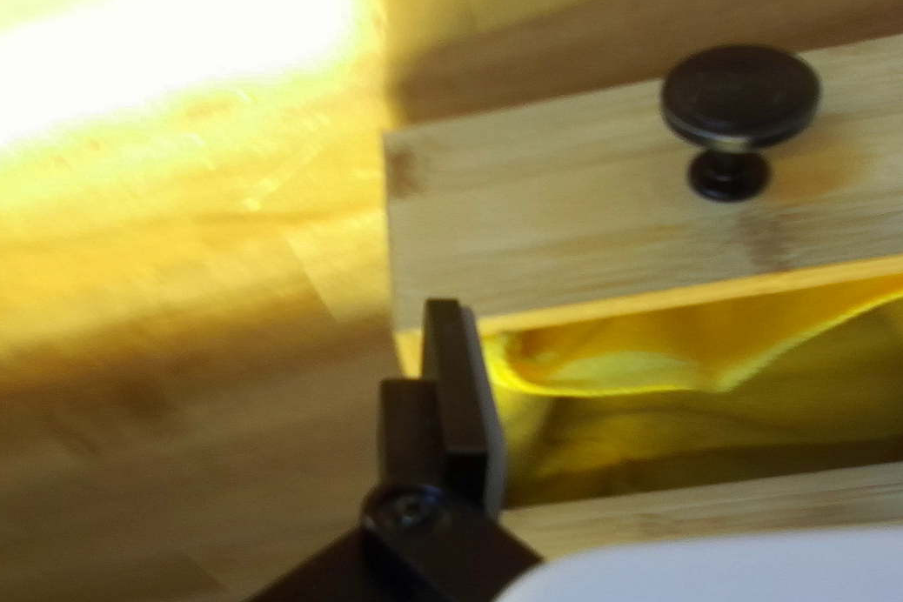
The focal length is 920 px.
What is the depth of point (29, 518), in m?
0.423
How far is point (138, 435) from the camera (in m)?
0.371
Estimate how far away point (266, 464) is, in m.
0.391
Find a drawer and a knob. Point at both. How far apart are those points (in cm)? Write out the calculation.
Drawer: at (785, 320), depth ≈ 20.8 cm
Knob: at (738, 91), depth ≈ 18.8 cm
Gap across the image ≈ 5.0 cm
Depth gap = 20.8 − 18.8 = 2.0 cm
Total distance = √(gap across the image² + depth gap²) = √(5.0² + 2.0²) = 5.4 cm
